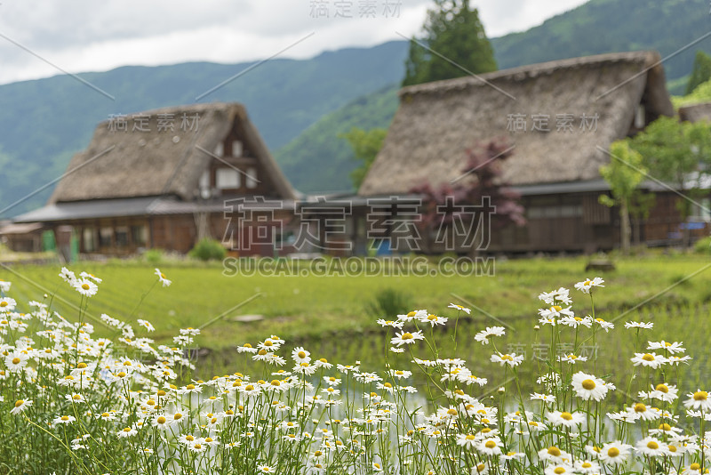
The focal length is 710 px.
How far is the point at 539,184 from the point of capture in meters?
17.3

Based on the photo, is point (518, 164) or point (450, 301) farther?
point (518, 164)

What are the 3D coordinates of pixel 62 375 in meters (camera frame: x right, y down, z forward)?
(-1.19, 0.56, 2.89)

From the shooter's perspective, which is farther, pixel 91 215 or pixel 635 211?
pixel 91 215

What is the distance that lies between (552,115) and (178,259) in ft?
33.5

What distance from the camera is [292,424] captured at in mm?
2340

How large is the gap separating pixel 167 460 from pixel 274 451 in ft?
1.21

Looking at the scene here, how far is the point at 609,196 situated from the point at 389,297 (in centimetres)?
1153

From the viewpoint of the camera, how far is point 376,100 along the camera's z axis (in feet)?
212

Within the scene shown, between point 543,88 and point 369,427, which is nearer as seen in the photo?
point 369,427

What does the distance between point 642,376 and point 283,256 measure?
50.4 ft

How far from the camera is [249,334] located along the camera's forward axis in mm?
6508

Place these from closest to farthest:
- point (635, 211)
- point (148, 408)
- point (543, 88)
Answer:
point (148, 408), point (635, 211), point (543, 88)

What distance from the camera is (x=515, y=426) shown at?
2312mm

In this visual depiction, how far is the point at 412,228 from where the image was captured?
60.4 ft

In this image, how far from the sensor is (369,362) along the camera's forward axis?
17.8ft

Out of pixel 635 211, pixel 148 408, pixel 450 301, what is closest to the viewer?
pixel 148 408

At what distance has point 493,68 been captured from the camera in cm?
2728

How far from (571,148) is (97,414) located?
1634 cm

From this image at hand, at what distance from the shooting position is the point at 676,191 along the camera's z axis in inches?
658

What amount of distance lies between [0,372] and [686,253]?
14.7 m

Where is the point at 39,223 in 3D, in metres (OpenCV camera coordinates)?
(-10.43, -0.45, 23.58)

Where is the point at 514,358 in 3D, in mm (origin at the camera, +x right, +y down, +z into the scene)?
(451, 345, 2031)
